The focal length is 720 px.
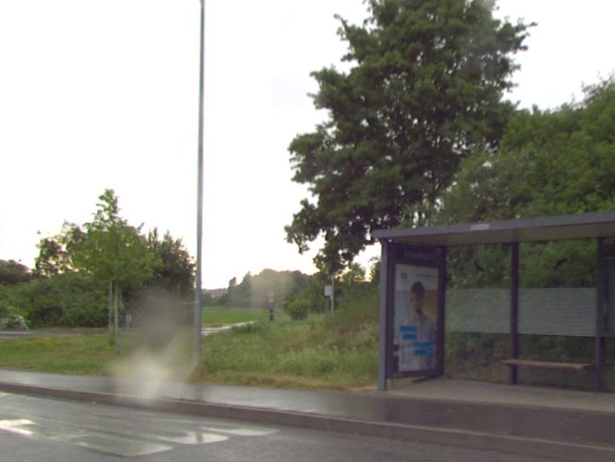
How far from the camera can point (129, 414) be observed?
1090 centimetres

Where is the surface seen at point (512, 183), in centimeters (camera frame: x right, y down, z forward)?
(410, -93, 1428)

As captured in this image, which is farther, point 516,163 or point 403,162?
point 403,162

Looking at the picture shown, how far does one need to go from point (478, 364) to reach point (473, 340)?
44 cm

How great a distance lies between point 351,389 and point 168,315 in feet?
157

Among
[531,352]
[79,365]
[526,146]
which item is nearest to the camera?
[531,352]

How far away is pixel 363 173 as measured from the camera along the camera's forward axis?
20.4 meters

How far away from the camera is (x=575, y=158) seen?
533 inches

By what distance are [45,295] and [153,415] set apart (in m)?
47.7

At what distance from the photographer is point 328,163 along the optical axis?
65.9 ft

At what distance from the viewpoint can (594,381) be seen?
10625 millimetres

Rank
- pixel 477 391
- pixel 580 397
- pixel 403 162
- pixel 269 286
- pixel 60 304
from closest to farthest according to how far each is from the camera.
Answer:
pixel 580 397 < pixel 477 391 < pixel 403 162 < pixel 60 304 < pixel 269 286

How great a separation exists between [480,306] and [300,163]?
10.6 meters

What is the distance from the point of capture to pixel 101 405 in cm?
1259

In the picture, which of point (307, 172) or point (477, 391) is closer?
point (477, 391)

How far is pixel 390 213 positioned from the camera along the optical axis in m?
20.5

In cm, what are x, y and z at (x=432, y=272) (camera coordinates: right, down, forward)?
(215, 69, 1222)

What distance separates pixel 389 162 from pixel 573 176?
7664mm

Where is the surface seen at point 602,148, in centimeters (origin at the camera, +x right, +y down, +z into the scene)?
(520, -141, 1254)

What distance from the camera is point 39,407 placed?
39.3 feet

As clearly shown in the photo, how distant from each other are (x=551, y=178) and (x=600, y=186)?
986 mm

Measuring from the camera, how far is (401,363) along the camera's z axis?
452 inches

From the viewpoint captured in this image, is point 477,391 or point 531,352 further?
point 531,352
